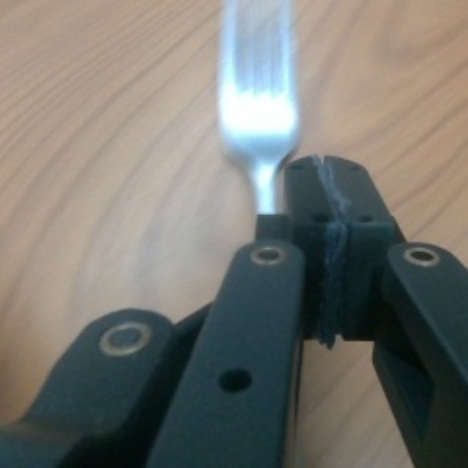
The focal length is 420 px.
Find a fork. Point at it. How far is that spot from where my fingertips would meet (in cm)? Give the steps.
Where the fingertips would meet: at (311, 215), depth ≈ 10.8 cm
Fork: at (256, 75), depth ≈ 14.2 cm
Ahead = object depth - fingertip depth = 14.2 - 10.8 = 3.4 cm
Right of the fingertips ≈ -1.7 cm
Down from the fingertips ≈ -4.9 cm
Total distance = √(ahead² + right² + down²) = √(3.4² + (-1.7)² + (-4.9)²) = 6.2 cm
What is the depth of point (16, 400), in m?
0.112
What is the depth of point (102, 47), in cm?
13.6
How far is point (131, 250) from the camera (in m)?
0.124
